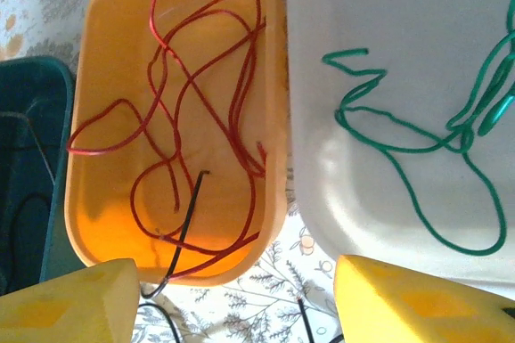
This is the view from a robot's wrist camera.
Compute the distance from the fingertips to the orange tray @ (275, 108). Answer in meters.
around 0.121 m

how far is the white tray @ (363, 18) away from the gripper tips
Answer in meters.
around 0.220 m

